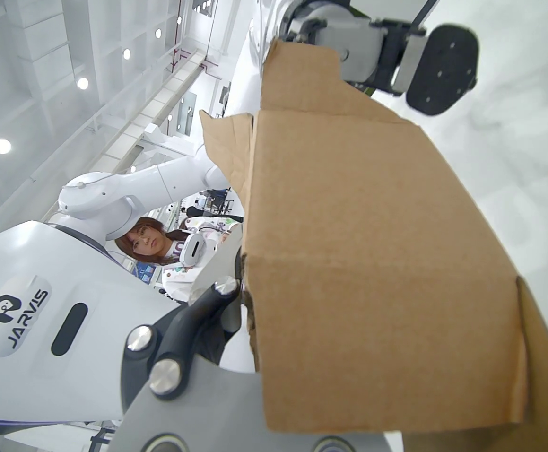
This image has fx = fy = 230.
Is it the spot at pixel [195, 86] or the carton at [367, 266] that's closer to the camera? Closer: the carton at [367, 266]
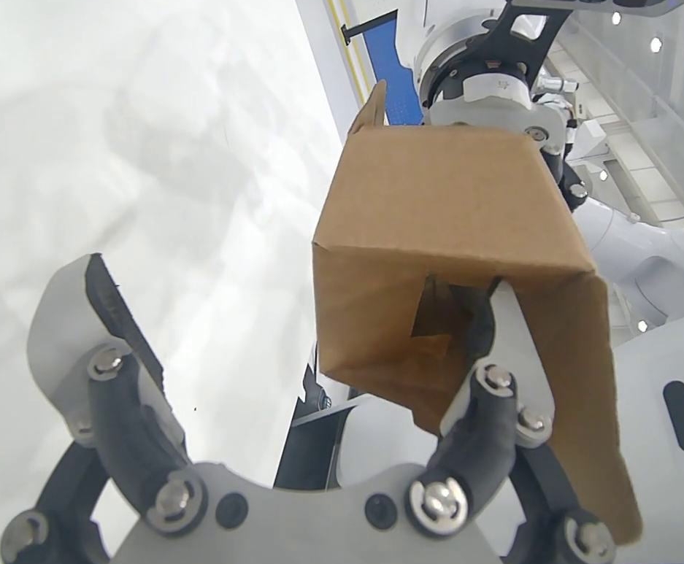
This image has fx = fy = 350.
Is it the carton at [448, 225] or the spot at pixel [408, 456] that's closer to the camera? Closer: the carton at [448, 225]
